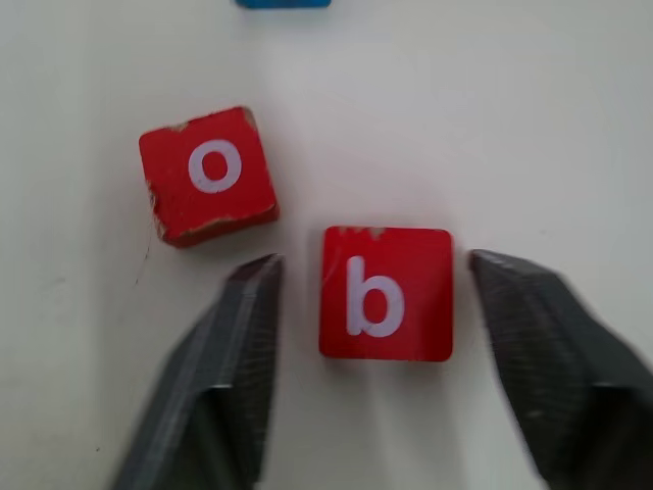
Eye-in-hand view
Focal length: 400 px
i need the depth for pixel (451, 281)
Answer in a sentence. -> By my estimate, pixel (451, 281) is 3.9 inches from the camera.
How far off is pixel (427, 223) from whoever took this picture? Answer in a sentence. -> Relative to the camera, pixel (427, 223) sits at a depth of 4.4 inches.
which one closer to camera, pixel (496, 278) or pixel (319, 287)? Answer in a sentence. -> Checking pixel (496, 278) against pixel (319, 287), the one with less depth is pixel (496, 278).
Seen from the camera, which is farther off, pixel (353, 339) or pixel (289, 110)? Answer in a sentence. -> Between pixel (289, 110) and pixel (353, 339), the one that lies farther from the camera is pixel (289, 110).
What's the camera depth reading for pixel (103, 211)? Answer in a sentence. -> Pixel (103, 211) sits 4.3 inches from the camera.
Between pixel (451, 281) and pixel (103, 211), how far is it? Answer in a sentence. -> Pixel (103, 211) and pixel (451, 281) are 3.7 inches apart.
Not the pixel distance, the real one: how far is pixel (319, 287) from pixel (496, 278)? Answer in a sentence. -> The actual distance between pixel (319, 287) and pixel (496, 278) is close to 1.7 inches.
